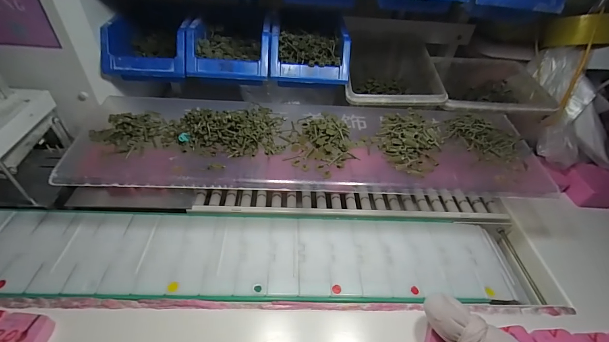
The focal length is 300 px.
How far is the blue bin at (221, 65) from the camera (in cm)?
50.4
